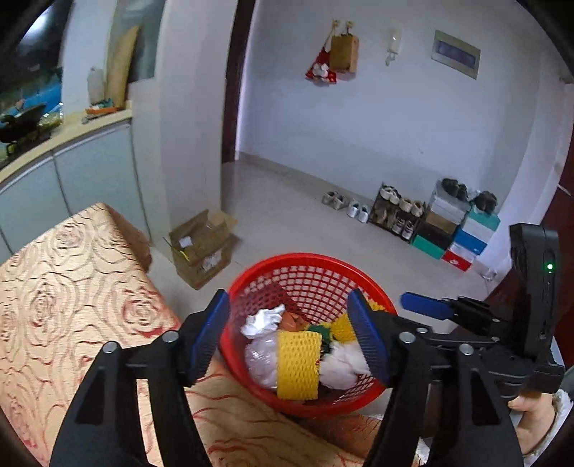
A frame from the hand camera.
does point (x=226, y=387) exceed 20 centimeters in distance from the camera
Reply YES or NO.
NO

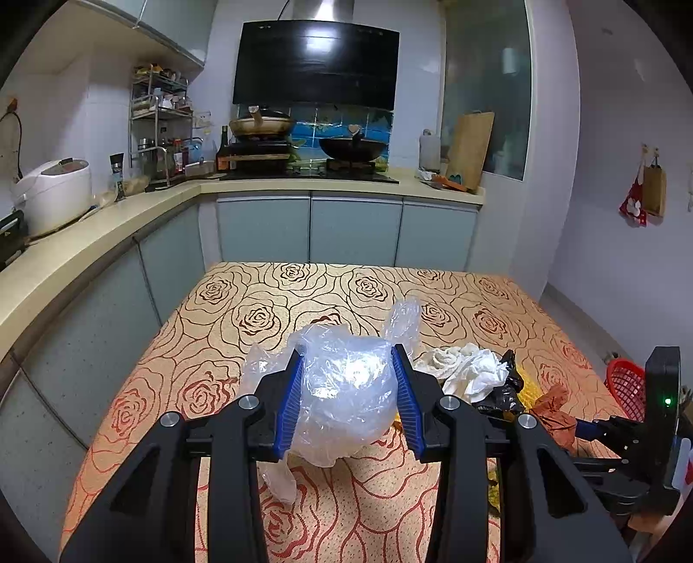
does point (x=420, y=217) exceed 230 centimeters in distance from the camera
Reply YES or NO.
NO

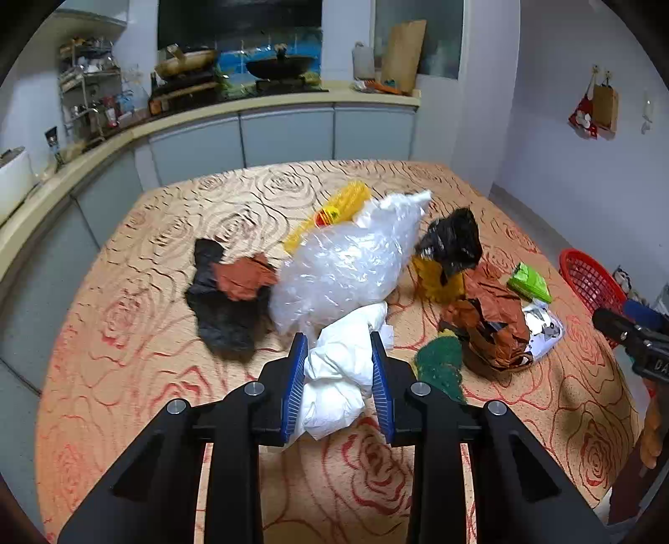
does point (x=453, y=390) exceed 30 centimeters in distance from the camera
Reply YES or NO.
NO

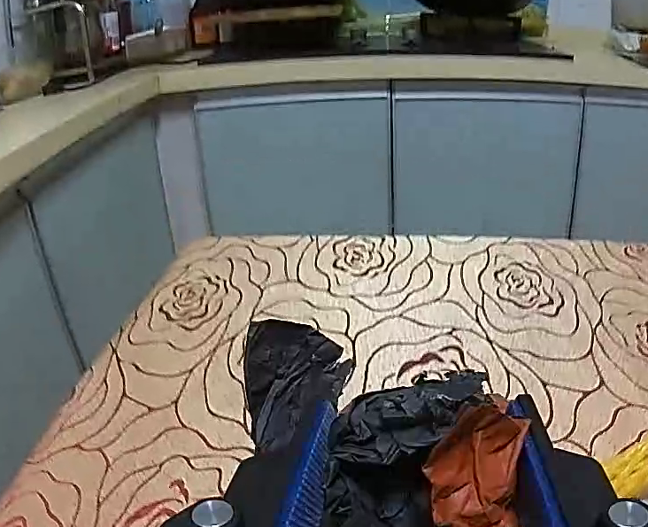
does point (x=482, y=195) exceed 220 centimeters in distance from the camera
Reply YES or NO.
NO

